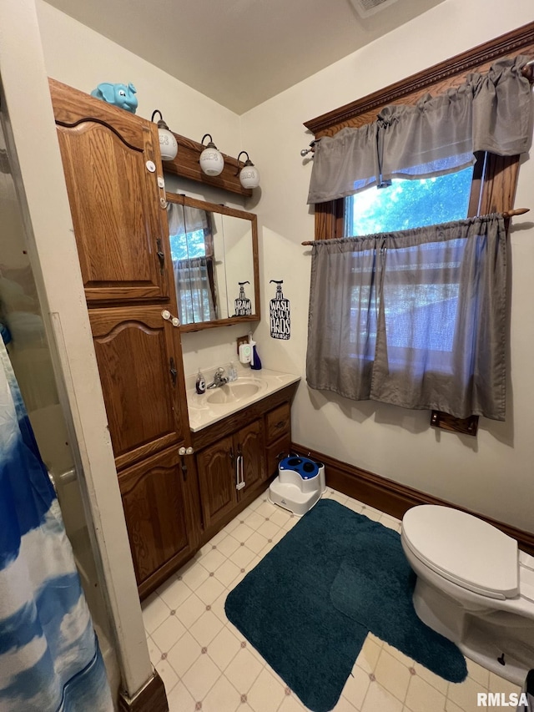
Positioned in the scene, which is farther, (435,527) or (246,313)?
(246,313)

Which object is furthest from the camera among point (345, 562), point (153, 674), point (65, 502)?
point (345, 562)

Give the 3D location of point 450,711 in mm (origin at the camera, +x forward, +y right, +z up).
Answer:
(971, 639, -1240)

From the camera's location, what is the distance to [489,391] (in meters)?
1.32

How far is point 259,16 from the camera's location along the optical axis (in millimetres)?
1296

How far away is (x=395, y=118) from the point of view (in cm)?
137

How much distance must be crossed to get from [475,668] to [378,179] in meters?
2.16

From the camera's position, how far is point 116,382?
42.3 inches

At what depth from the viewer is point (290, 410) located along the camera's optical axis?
2.18 metres

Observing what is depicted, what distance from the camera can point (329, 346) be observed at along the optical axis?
5.90 feet

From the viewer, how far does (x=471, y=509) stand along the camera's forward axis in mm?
1537

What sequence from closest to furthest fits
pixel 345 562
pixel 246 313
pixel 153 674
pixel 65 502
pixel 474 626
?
pixel 65 502
pixel 153 674
pixel 474 626
pixel 345 562
pixel 246 313

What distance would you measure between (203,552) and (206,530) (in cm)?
15

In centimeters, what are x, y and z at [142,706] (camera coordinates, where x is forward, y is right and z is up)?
(92, -41, -116)

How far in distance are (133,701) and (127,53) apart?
2.73 metres

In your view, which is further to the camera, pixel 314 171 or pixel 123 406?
pixel 314 171

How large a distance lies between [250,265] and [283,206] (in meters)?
0.45

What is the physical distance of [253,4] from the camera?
4.07ft

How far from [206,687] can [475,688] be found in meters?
1.00

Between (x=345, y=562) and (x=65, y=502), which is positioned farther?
(x=345, y=562)

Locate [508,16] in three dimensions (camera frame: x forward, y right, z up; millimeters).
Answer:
(1142, 990, 1392)

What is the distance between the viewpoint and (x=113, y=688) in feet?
3.00

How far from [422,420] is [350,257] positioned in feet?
3.38
